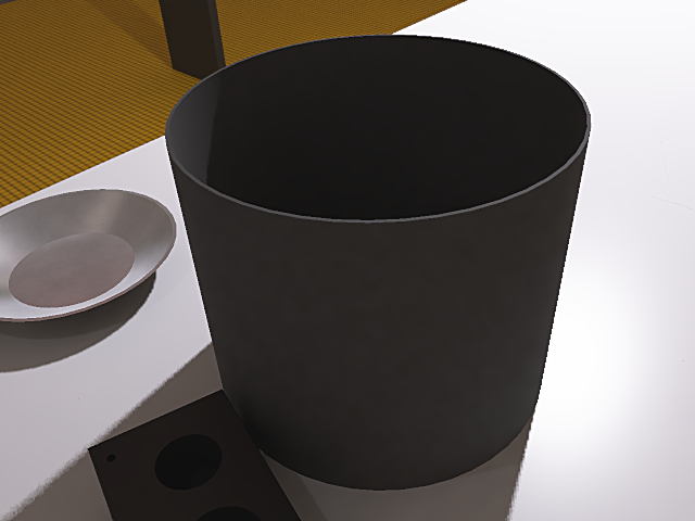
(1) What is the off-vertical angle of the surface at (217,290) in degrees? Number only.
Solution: 0
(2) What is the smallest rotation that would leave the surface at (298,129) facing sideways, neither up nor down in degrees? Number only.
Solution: 0
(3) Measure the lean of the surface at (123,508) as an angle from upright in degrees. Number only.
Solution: 90
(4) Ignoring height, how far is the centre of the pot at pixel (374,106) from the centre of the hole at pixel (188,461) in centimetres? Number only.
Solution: 14
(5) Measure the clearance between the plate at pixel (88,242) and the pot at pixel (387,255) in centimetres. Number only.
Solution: 6
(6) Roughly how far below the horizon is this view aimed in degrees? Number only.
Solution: 37
